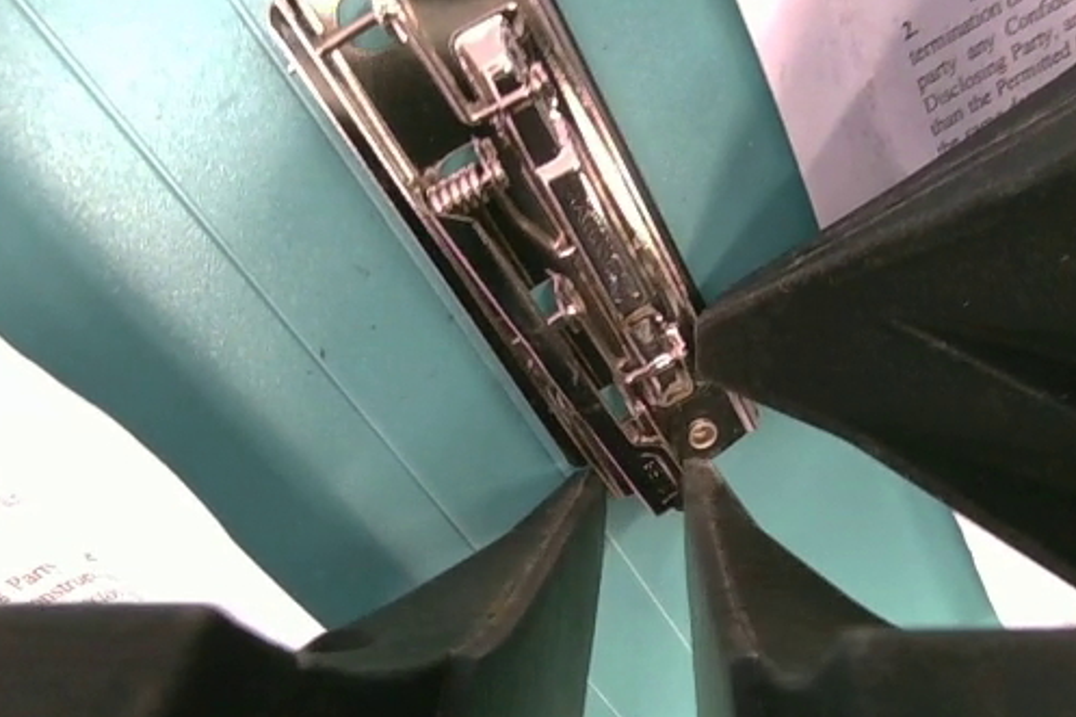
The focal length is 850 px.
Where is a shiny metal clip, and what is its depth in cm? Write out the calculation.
Location: (535, 219)
Endpoints: (434, 262), (631, 163)
Apparent span = √((631 - 434)² + (262 - 163)²) = 220 px
Real span ≈ 3.2 cm
Distance from the camera = focal length · real span / apparent span = 850 · 3.2 / 220 = 12.4 cm
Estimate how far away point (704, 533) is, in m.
0.108
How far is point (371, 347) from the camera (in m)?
0.128
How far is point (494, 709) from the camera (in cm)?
7.7
